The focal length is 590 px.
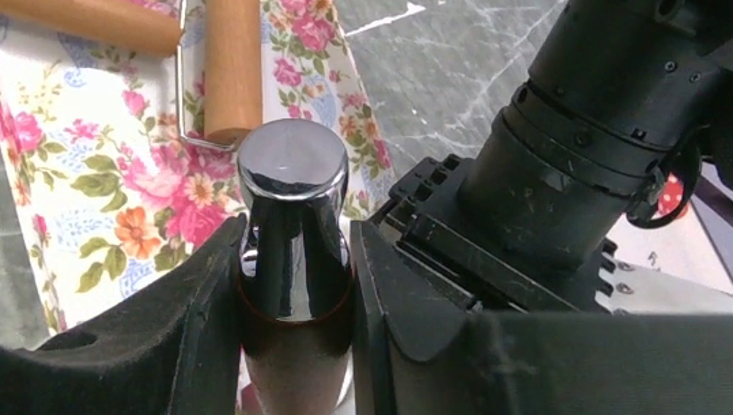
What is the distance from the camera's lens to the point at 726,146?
0.675 feet

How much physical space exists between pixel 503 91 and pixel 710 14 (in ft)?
1.144

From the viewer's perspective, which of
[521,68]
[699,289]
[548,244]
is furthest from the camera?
[521,68]

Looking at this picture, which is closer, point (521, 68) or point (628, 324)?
point (628, 324)

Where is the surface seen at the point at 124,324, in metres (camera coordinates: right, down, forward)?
(-0.034, 0.016, 0.081)

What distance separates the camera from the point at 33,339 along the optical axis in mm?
242

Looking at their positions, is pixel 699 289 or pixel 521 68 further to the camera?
pixel 521 68

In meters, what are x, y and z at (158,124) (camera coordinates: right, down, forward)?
(-0.107, -0.043, 0.294)

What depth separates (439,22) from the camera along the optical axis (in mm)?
472

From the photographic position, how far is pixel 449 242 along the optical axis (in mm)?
223

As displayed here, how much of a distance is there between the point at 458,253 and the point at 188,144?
0.517 feet

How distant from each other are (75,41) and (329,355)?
8.95 inches

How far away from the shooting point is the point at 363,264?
111 mm

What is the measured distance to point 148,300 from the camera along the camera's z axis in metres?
0.092

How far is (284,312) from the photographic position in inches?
4.66

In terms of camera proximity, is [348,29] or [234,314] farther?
[348,29]

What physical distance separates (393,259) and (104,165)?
8.17 inches

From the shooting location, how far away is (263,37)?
1.152 ft

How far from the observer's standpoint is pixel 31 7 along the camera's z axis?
0.814ft

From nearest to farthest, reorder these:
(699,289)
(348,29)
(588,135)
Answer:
(588,135), (699,289), (348,29)

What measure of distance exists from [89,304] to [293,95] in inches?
6.60

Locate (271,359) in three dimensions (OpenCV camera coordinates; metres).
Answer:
(-0.021, 0.034, 0.133)

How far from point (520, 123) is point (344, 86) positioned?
0.606ft
